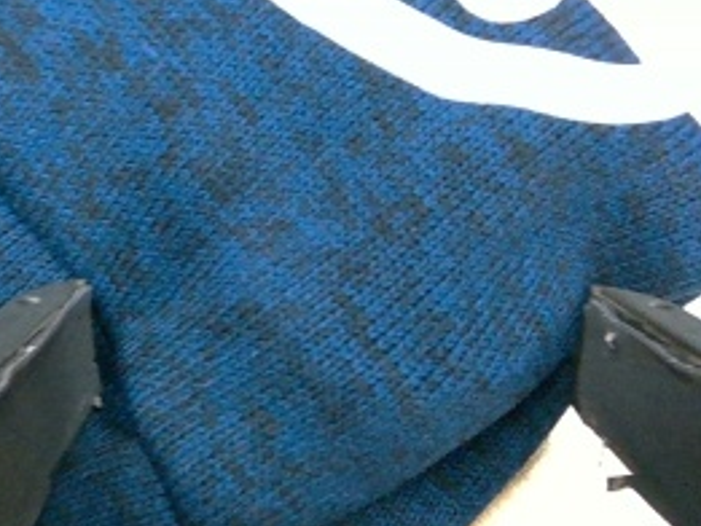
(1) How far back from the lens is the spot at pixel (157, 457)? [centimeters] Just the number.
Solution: 8.9
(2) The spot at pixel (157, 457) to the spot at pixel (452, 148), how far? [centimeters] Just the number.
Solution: 7.7
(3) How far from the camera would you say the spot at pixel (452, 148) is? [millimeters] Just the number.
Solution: 115
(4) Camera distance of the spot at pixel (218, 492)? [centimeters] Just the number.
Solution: 9.7
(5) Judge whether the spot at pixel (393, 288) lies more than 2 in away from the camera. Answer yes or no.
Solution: yes
